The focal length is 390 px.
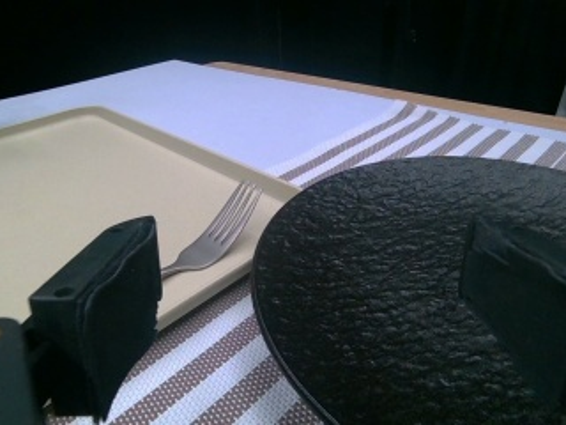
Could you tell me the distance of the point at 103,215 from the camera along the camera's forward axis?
0.264 meters

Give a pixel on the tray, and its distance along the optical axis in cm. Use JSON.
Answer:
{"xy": [15, 202], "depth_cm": 28.7}

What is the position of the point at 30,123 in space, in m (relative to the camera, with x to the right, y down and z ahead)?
(-0.283, -0.100, 0.423)

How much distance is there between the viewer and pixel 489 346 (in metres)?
0.150

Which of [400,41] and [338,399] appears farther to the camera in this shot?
[400,41]

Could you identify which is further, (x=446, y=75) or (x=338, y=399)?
(x=446, y=75)

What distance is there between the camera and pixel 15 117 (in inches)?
18.79

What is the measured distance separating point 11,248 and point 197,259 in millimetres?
124

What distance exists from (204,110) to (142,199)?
0.673 ft

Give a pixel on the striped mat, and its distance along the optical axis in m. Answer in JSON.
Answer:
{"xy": [204, 372], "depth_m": 0.158}

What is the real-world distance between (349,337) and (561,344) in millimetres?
91

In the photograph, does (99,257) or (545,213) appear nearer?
(99,257)

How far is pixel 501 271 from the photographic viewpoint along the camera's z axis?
0.261 feet

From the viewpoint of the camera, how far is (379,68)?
5.635 feet

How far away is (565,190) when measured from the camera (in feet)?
0.717

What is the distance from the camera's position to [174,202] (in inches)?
10.76

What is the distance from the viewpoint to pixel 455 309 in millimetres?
166

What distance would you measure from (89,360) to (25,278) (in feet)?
0.615

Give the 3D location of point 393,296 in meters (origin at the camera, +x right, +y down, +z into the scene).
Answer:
(0.050, 0.038, 0.174)
